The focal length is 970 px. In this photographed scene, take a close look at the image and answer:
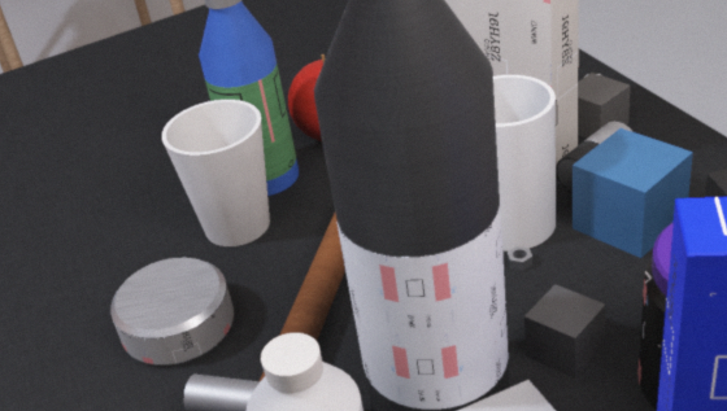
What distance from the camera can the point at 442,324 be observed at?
520 mm

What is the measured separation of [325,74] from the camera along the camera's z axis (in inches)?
18.46

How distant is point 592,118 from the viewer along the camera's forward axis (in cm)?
81.2

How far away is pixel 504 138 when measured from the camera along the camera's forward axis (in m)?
0.667

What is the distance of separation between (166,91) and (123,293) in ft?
1.194

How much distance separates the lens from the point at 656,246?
1.805ft

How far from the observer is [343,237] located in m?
0.518

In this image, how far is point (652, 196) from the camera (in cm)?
67.7

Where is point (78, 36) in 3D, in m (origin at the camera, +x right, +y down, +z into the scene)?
(-0.805, -0.478, 2.703)

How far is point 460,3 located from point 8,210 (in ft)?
1.443

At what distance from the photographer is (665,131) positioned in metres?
0.823

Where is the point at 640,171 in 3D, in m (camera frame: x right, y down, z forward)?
(0.191, -0.023, 0.687)
